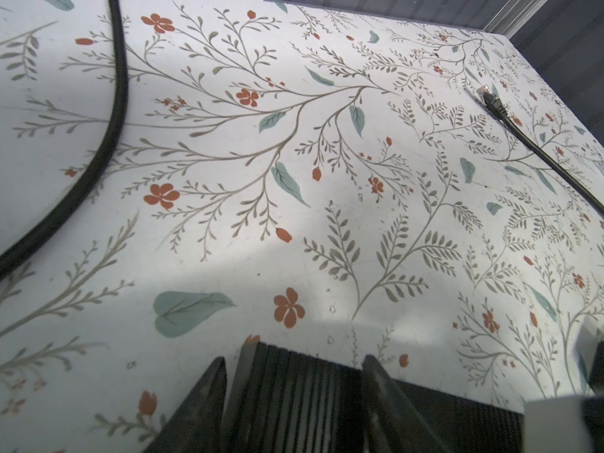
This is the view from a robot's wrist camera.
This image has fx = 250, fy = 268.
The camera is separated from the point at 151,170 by 5.0 inches.
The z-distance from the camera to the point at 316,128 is 7.4 inches.
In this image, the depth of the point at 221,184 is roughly 5.5 inches.
